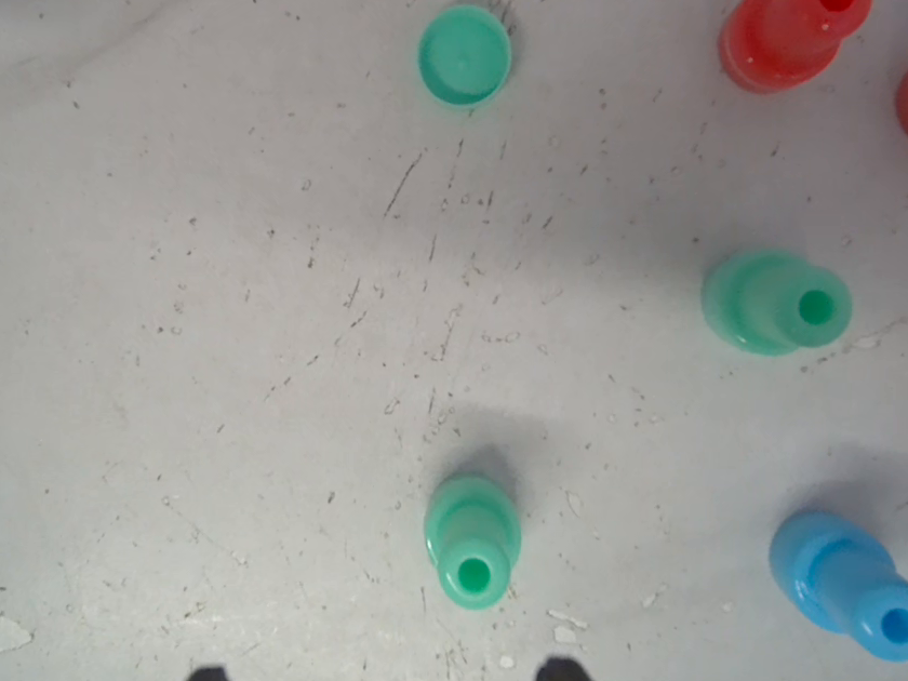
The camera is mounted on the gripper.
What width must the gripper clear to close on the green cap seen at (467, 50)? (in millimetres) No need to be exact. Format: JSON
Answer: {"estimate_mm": 27}
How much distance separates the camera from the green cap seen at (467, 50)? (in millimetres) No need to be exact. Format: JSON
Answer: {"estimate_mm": 209}
